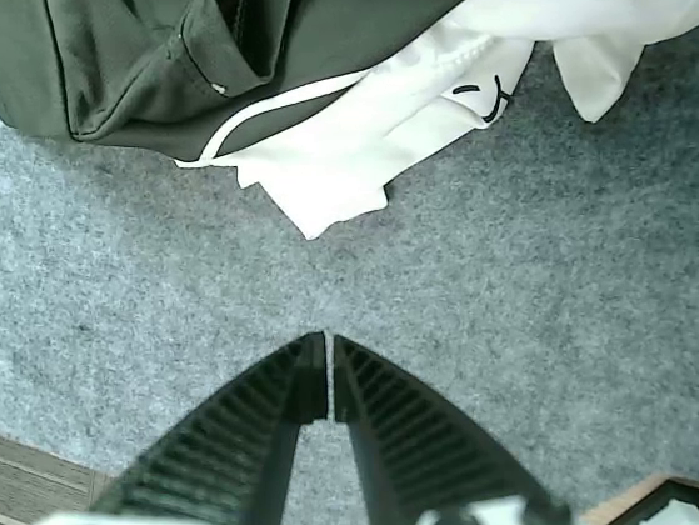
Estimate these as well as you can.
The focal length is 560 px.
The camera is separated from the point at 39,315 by 29 cm.
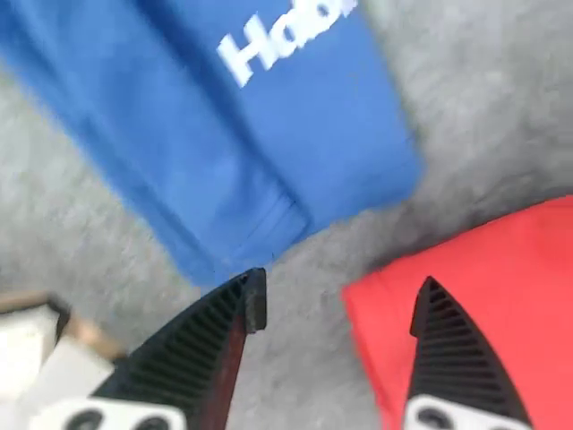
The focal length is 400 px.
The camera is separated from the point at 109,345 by 24 cm.
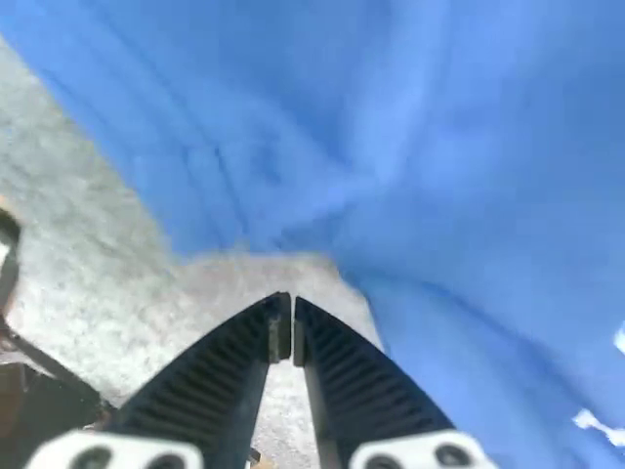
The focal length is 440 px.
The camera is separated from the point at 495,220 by 13 cm.
